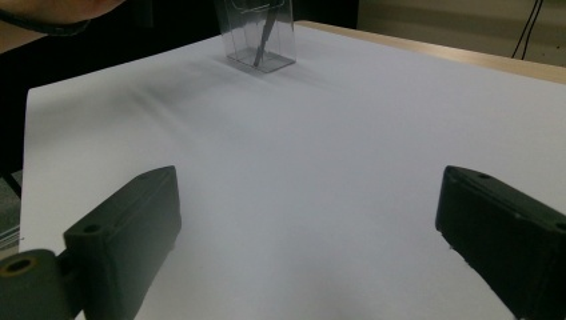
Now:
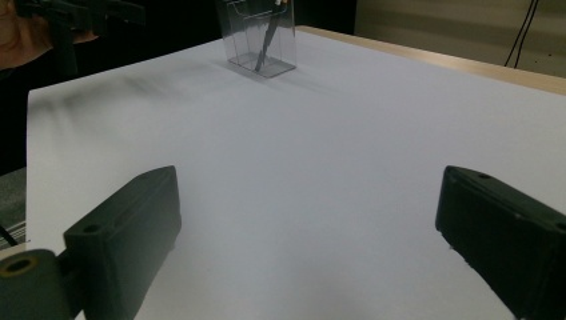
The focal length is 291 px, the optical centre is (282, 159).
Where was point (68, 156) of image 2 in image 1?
[65, 156]
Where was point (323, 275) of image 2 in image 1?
[319, 276]
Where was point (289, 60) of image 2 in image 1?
[288, 55]
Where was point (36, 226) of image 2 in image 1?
[32, 226]
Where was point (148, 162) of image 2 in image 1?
[144, 160]
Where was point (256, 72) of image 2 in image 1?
[255, 67]
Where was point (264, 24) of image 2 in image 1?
[263, 19]
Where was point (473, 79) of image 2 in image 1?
[477, 72]
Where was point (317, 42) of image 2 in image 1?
[317, 36]
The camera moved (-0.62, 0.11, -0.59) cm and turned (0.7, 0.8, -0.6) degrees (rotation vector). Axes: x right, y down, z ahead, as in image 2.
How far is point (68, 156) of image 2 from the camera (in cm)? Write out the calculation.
Same point in image 1: (65, 156)
Lens distortion: small
Without the rotation = (65, 156) rotated by (-0.7, -0.8, 0.6) degrees = (59, 157)
Shift in x = 59 − 68 = -9 px, too small to triangulate
Depth ≈ 31.9 cm
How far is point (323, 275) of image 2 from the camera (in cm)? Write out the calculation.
Same point in image 1: (319, 276)
Lens distortion: small
Without the rotation = (319, 276) rotated by (-0.7, -0.8, 0.6) degrees = (314, 280)
Shift in x = 314 − 323 = -9 px, too small to triangulate
Depth ≈ 17.8 cm
